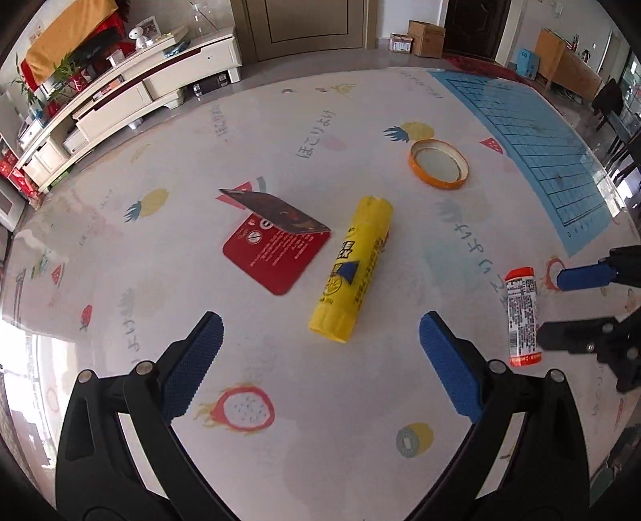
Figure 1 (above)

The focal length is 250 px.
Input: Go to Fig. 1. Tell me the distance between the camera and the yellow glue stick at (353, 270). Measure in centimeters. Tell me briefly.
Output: Its depth is about 14 cm.
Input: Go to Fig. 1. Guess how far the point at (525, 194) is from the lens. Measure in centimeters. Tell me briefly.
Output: Somewhere near 19 cm.
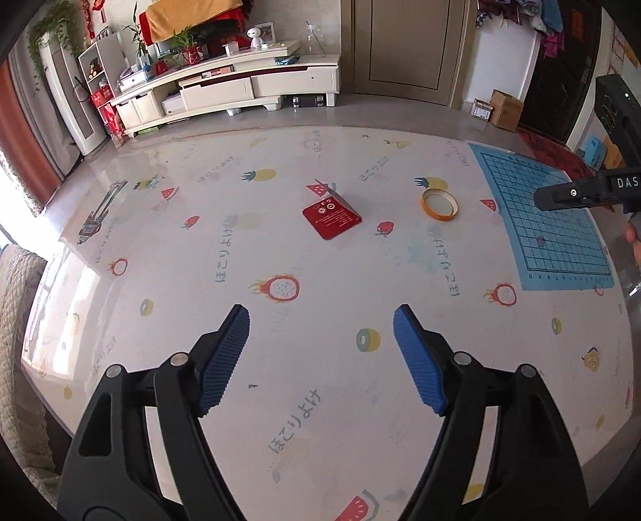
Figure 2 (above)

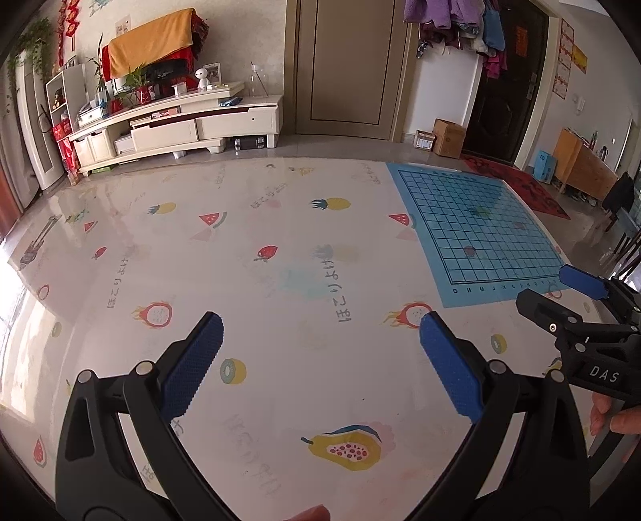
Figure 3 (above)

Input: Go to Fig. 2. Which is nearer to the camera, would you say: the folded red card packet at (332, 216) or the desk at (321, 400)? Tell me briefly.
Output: That would be the desk.
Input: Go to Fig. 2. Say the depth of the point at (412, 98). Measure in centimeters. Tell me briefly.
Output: It's about 156 cm away.
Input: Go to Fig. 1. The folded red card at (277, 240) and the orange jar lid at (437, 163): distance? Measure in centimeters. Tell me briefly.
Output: Roughly 16 cm.
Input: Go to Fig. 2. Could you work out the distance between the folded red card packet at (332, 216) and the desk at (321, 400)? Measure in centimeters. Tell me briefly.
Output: Roughly 23 cm in a straight line.
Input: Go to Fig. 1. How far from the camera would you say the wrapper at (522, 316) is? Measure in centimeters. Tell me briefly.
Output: 13 cm from the camera.
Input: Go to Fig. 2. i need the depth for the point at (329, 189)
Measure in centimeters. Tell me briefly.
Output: The point at (329, 189) sits about 36 cm away.
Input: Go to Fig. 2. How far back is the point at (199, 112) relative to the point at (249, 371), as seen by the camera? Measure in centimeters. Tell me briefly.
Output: 123 cm behind.
